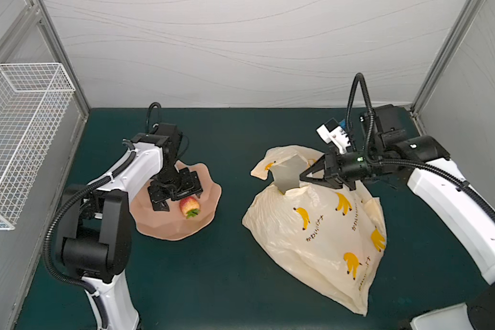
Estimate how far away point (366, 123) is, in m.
0.650
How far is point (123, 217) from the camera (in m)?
0.509
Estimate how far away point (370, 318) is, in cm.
80.2
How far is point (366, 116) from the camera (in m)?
0.649
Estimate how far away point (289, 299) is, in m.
0.811
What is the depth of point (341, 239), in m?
0.792
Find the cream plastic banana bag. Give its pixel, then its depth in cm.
(333, 240), 78.7 cm
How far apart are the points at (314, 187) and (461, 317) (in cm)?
33.2
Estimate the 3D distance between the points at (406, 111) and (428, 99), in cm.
8.0
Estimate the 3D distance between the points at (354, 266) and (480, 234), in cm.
34.9
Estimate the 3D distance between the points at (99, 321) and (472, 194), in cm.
62.8
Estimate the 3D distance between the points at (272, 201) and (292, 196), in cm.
5.4
